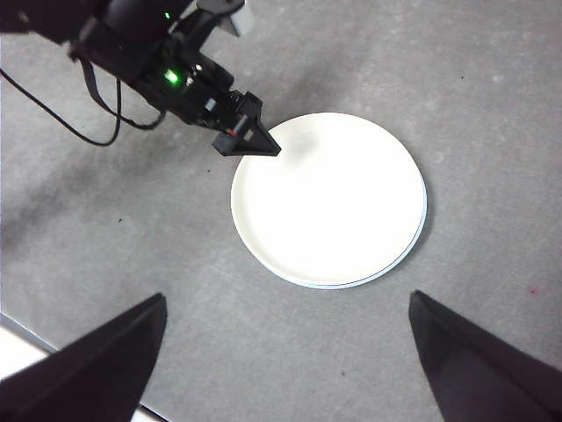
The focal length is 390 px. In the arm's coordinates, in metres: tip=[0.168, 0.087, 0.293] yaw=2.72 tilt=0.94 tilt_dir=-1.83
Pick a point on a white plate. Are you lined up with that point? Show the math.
White plate: at (329, 198)
Where the gripper would land if lowered vertically: (352, 402)
Gap right in the picture ≈ -0.008 m
Gap up in the picture ≈ 0.206 m
Picture right, in the arm's axes = (cos(yaw), sin(yaw)) = (cos(2.72), sin(2.72)) = (-0.912, 0.409)
Picture up, in the arm's axes = (-sin(yaw), cos(yaw)) = (-0.409, -0.912)
Move = gap right · picture right + gap up · picture up = -0.008 · (-0.912, 0.409) + 0.206 · (-0.409, -0.912) = (-0.077, -0.191) m
Goal = tip + move = (0.168, 0.087) + (-0.077, -0.191) = (0.091, -0.104) m
Length of the move = √((-0.077)² + (-0.191)²) = 0.206 m
Lined up (within 0.02 m)? 0.206 ≥ 0.02, so no
